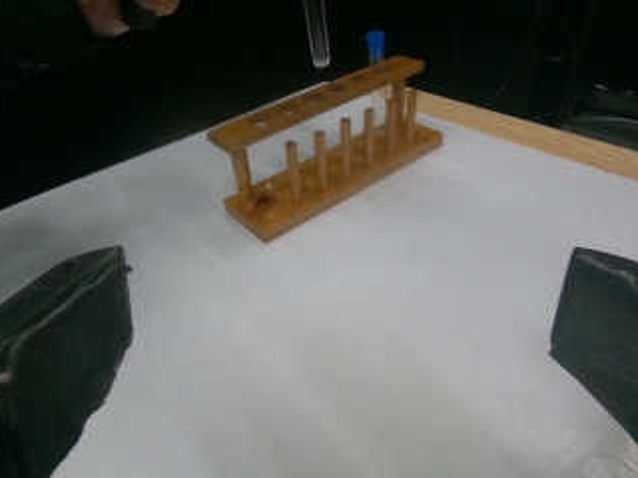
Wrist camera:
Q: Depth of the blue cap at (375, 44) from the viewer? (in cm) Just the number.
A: 41.4
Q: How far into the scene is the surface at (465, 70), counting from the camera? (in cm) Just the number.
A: 153.1
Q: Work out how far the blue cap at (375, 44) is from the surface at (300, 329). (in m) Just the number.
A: 0.281
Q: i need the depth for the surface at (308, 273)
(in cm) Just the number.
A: 34.1
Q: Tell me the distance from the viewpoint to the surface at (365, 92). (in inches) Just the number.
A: 16.4
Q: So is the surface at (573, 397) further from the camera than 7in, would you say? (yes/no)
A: yes
